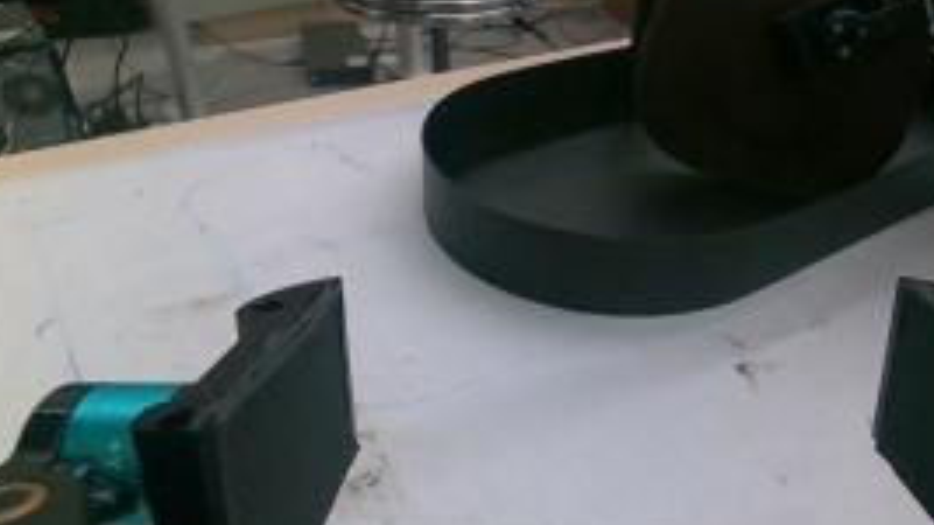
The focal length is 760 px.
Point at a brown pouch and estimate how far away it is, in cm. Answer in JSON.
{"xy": [781, 134], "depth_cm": 30.1}
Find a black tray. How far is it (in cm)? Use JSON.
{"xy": [571, 155], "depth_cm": 35.9}
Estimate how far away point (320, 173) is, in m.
0.34
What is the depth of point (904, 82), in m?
0.28
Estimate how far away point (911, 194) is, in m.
0.31
